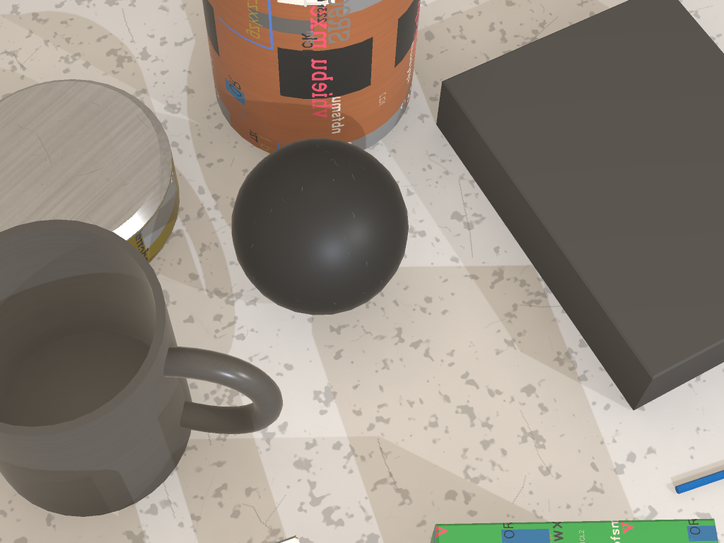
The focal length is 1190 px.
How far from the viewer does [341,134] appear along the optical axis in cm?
48.3

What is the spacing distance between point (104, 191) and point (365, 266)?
0.11m

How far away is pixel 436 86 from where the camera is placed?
52.4 centimetres

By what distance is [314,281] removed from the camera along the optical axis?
42.4 cm

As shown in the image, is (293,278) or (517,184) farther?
(517,184)

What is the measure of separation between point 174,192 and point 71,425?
0.14m

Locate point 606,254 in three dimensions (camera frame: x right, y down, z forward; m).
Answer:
(0.092, -0.006, 0.449)

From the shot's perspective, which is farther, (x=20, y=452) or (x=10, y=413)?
(x=10, y=413)

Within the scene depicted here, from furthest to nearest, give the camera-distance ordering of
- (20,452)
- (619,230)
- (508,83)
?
(508,83) > (619,230) > (20,452)

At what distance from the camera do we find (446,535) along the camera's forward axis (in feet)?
1.17

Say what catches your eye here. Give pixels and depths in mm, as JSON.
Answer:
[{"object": "ball", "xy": [319, 226], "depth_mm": 417}]

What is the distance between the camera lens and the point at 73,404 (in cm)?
44.6

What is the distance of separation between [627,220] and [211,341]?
0.17 meters

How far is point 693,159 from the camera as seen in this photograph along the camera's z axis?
1.543ft

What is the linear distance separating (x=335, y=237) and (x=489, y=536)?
0.392 feet

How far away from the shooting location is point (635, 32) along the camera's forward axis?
0.50 metres

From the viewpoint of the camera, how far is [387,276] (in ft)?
1.44

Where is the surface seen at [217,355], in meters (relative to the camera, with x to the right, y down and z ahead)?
(-0.046, 0.027, 0.381)
